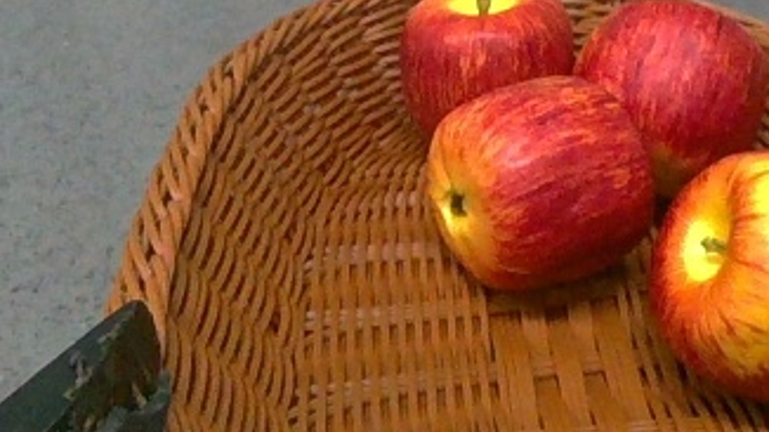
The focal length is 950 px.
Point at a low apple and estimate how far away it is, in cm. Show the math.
Position in the image: (482, 34)
Opposite edges: (401, 75), (563, 4)
Apparent size = sqrt((563 - 401)^2 + (75 - 4)^2) = 177 px
Physical size: about 6.7 cm
Distance = focal length * physical size / apparent size = 950 * 6.7 / 177 = 36.0 cm
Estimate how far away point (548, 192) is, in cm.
27.6
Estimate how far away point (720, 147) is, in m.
0.319
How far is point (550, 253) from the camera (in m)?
0.281
